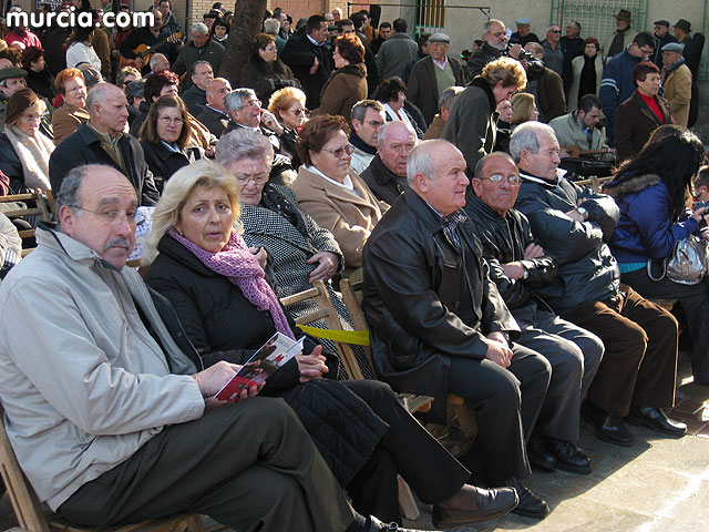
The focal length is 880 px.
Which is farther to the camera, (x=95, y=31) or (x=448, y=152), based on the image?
(x=95, y=31)

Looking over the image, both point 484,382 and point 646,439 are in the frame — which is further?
point 646,439

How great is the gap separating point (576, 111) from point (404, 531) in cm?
818

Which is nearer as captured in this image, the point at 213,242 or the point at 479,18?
the point at 213,242

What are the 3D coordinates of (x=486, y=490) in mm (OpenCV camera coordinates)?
(548, 929, 3637)

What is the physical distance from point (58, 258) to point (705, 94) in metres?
15.8

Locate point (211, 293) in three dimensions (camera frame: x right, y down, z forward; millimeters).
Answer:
(-569, 108, 3486)

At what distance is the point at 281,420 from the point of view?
2.86 metres

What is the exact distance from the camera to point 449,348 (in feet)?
13.0

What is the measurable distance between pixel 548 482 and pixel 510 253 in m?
1.23

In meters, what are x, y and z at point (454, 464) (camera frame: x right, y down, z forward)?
(0.40, 0.79, 3.50)

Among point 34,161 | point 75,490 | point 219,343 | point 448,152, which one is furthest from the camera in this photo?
point 34,161

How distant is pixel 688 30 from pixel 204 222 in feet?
45.2

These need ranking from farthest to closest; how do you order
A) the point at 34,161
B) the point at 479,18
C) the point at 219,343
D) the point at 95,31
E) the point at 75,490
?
the point at 479,18 → the point at 95,31 → the point at 34,161 → the point at 219,343 → the point at 75,490

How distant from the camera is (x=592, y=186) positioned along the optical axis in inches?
269

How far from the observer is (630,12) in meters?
16.7

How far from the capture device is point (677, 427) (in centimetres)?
502

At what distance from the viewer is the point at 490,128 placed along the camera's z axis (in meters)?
7.11

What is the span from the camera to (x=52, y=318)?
269 centimetres

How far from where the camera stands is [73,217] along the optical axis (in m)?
2.98

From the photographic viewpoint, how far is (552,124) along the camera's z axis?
10.4 metres

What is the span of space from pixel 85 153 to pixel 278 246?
2.26 metres

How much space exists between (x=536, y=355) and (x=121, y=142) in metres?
3.47
